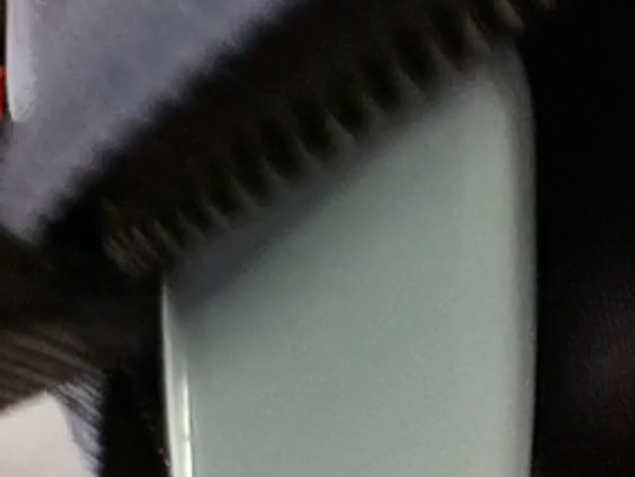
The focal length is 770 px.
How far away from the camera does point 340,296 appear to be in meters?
0.059

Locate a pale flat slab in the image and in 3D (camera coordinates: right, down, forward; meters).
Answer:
(345, 404), at (0.002, 0.013, 0.061)

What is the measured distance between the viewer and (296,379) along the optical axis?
0.060m

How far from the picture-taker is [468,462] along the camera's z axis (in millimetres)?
61

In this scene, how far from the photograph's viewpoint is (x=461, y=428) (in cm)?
6.1

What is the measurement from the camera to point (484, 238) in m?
0.058

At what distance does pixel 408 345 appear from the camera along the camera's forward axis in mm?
60

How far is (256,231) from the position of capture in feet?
0.186

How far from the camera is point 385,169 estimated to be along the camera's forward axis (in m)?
0.056
